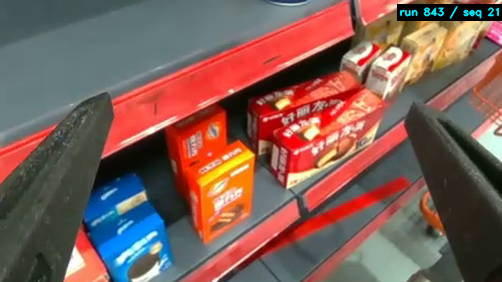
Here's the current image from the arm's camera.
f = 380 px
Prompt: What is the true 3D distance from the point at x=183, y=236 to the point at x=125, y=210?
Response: 0.147 m

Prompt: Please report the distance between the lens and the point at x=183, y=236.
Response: 0.678 m

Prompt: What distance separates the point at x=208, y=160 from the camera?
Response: 0.601 m

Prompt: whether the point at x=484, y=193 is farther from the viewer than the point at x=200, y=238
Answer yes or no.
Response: no

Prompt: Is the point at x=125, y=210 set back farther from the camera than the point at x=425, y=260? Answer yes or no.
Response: no

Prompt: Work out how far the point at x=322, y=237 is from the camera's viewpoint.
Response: 1.088 m

